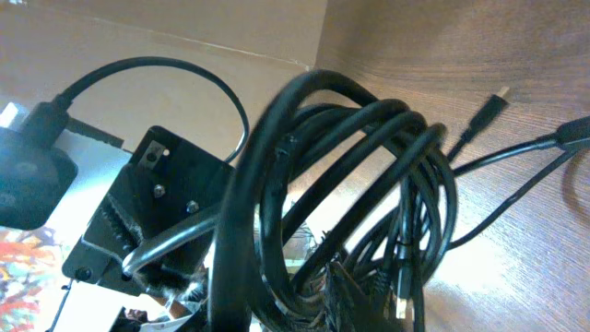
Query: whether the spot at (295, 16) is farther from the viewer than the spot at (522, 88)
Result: yes
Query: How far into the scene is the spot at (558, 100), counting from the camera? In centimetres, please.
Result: 25.0 centimetres
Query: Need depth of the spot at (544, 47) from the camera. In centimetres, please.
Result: 26.6 centimetres
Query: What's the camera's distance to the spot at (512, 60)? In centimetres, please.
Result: 29.3 centimetres
